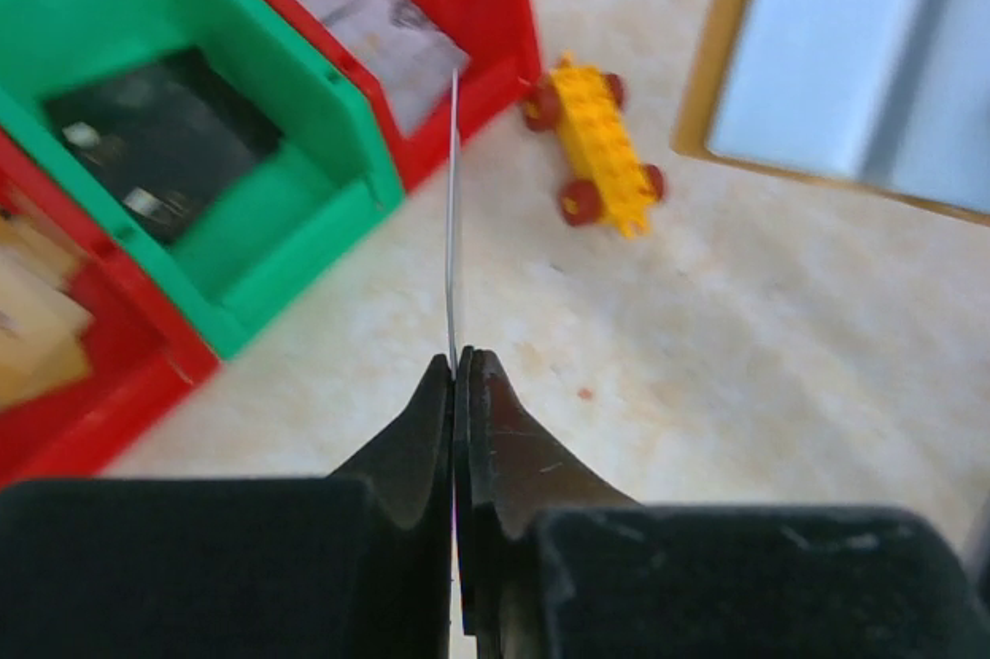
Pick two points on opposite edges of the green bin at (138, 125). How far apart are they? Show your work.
Physical size ~ 12.0 cm
Edge pixels: (69, 193), (264, 4)
Apparent size = sqrt((264 - 69)**2 + (193 - 4)**2) = 272 px
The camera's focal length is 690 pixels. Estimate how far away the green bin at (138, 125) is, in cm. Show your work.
Depth = focal length * physical size / apparent size = 690 * 12.0 / 272 = 30.4 cm
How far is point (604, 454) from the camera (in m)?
0.378
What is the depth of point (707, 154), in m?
0.275
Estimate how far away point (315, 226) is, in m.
0.322
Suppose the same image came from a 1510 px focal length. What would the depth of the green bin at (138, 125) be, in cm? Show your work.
Depth = focal length * physical size / apparent size = 1510 * 12.0 / 272 = 66.6 cm
